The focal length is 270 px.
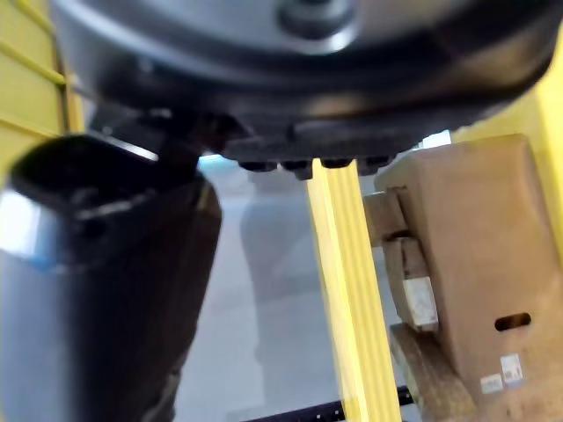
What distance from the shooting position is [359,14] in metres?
0.044

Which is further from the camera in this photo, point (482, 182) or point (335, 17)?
point (482, 182)

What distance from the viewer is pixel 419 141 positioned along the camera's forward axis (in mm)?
68

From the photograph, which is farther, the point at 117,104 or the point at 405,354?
the point at 405,354

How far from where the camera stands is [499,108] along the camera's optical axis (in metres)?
0.057

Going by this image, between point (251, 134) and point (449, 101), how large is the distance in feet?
0.142

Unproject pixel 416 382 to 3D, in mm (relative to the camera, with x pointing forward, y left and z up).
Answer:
(470, -227, -292)

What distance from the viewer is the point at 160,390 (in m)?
0.062

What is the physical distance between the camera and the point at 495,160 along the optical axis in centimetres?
51.7

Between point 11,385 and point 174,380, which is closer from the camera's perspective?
point 11,385

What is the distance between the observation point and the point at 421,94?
0.169ft

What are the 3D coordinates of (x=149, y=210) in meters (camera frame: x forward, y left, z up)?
(0.049, 0.025, 0.001)

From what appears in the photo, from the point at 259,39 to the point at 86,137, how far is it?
0.124 ft

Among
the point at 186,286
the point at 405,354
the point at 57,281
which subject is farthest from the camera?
the point at 405,354

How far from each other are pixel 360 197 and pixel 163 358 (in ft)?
0.971

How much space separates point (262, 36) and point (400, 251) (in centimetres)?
51.7

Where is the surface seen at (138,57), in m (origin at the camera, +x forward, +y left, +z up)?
(0.047, 0.027, 0.029)

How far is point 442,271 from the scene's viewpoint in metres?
0.495

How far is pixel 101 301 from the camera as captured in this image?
44 mm

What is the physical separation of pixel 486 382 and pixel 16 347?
67.8cm

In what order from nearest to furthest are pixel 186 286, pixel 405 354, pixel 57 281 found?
pixel 57 281 < pixel 186 286 < pixel 405 354

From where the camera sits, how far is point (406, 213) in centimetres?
54.6

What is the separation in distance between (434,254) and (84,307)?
1.798 feet
